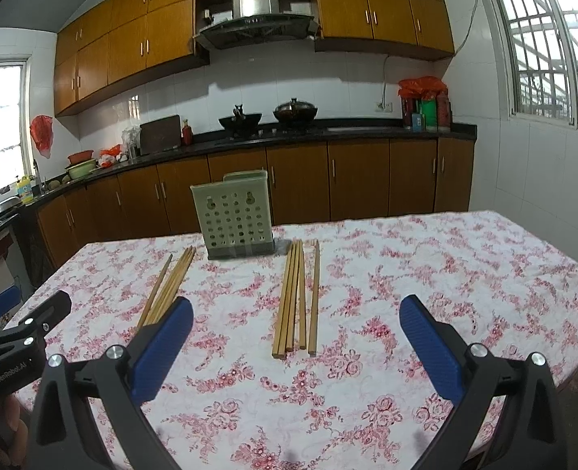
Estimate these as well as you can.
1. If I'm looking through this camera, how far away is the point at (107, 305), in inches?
13.3 in
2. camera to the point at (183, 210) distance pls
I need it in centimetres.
163.5 cm
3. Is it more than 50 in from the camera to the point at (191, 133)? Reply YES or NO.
YES
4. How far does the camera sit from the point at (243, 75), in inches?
69.0 in
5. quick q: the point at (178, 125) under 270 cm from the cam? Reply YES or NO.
YES
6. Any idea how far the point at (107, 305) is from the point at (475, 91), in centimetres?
227.4 cm
